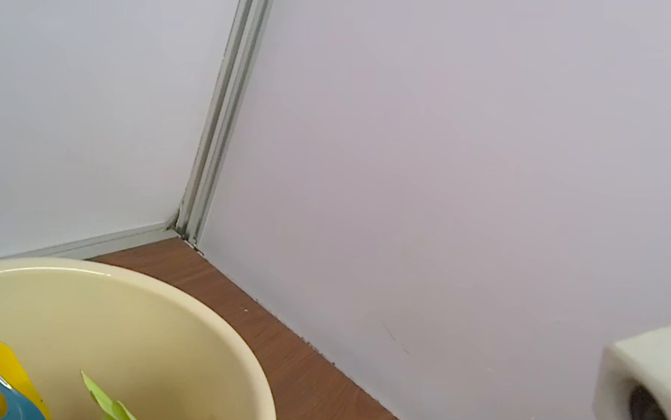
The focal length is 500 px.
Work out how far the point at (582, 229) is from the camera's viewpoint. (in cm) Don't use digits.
Fifty-five centimetres.
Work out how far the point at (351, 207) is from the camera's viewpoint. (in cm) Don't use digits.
Seventy-one centimetres.
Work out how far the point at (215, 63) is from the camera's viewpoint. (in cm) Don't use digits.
Seventy-six centimetres.
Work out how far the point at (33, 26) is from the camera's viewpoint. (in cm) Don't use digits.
Fifty-two centimetres.
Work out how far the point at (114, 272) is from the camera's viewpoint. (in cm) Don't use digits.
Thirty-five centimetres.
